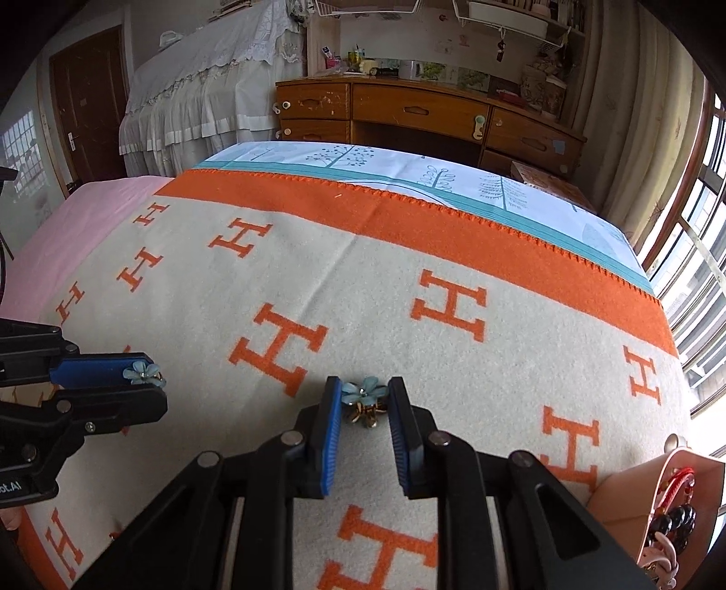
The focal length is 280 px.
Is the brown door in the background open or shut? The brown door appears to be shut.
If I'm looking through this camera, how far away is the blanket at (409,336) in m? 0.150 metres
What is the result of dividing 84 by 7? 12
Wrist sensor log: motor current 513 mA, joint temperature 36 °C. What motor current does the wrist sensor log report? 513 mA
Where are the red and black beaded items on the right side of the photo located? In the pink container
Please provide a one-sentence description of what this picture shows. Black and blue gripper jaws hold a small flower-shaped ornament above a cream blanket patterned with orange letters, in a room with a wooden desk, a window and a door.
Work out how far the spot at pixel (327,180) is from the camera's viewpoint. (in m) 0.264 metres
